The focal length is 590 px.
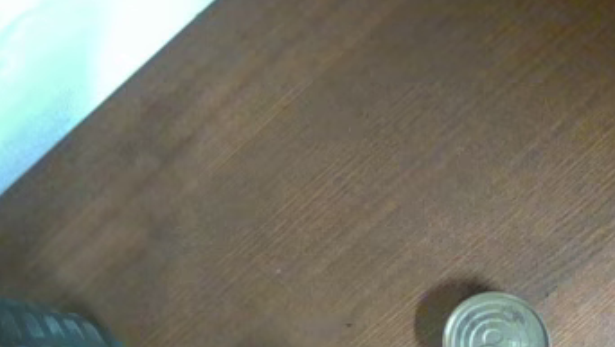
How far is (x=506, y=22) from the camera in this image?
49.4cm

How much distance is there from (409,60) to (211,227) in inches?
9.19

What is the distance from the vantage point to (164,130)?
58.3 cm

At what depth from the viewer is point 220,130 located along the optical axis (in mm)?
562

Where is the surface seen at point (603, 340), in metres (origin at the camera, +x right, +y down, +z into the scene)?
(0.218, 0.123, 0.409)

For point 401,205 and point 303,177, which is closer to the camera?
point 401,205

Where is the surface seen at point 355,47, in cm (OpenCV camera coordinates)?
(4.5, -11.6, 53.7)

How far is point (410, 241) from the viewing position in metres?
0.475

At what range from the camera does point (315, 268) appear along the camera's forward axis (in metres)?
0.497

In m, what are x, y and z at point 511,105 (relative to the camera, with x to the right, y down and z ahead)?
(0.171, -0.057, 0.474)

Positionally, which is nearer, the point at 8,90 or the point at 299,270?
the point at 299,270

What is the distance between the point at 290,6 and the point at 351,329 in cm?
31.0

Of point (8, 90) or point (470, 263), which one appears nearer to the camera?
point (470, 263)

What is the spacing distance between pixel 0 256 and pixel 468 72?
0.488 m

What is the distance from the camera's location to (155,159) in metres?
0.579

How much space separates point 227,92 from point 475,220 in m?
0.264

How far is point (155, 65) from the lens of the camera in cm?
60.7

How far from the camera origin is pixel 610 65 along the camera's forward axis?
45.5 cm

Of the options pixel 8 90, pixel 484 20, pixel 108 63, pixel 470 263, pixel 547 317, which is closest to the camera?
pixel 547 317

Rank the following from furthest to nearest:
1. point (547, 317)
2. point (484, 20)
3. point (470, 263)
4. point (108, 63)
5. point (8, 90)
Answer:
point (108, 63), point (8, 90), point (484, 20), point (470, 263), point (547, 317)

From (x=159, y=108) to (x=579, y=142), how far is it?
0.392 metres

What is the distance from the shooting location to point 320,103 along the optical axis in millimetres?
534

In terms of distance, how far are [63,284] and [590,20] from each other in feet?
1.754
